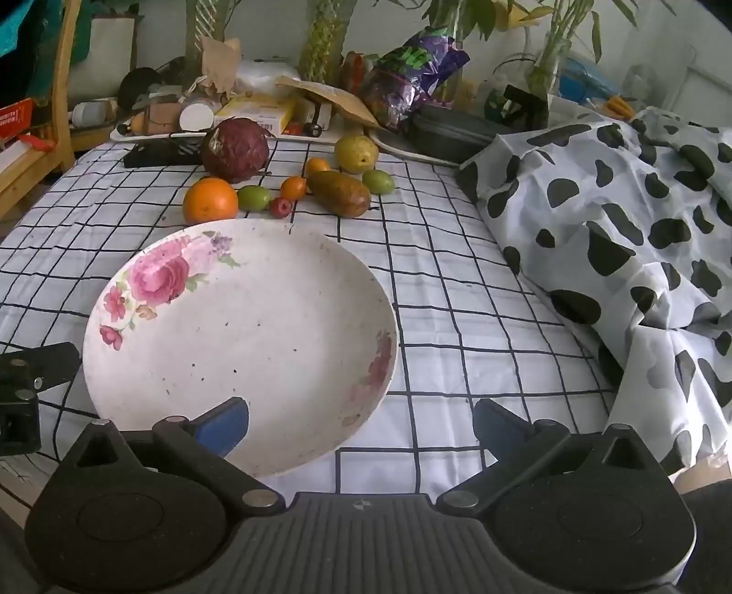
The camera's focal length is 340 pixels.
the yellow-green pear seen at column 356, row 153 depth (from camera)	37.6 cm
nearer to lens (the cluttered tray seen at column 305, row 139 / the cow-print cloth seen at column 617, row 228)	the cow-print cloth
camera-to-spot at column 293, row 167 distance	39.6 cm
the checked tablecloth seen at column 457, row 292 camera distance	29.4 cm
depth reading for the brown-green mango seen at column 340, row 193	31.8 cm
